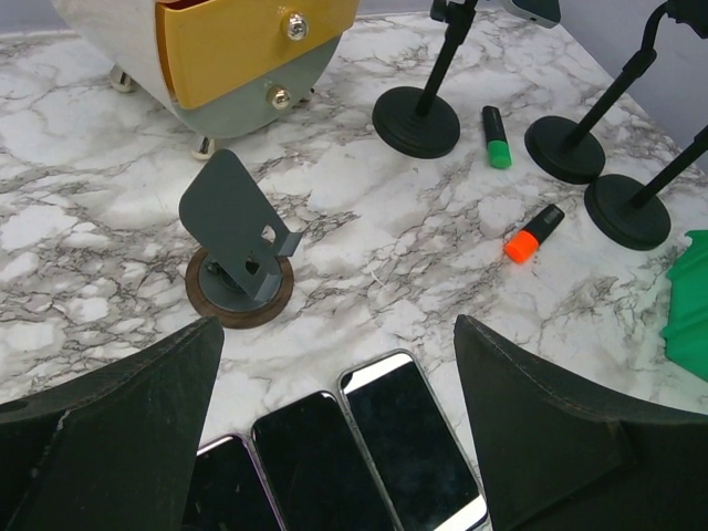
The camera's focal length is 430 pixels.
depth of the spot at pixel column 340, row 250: 42.9 centimetres
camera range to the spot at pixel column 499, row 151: 53.6 centimetres
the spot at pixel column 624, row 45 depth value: 71.6 centimetres
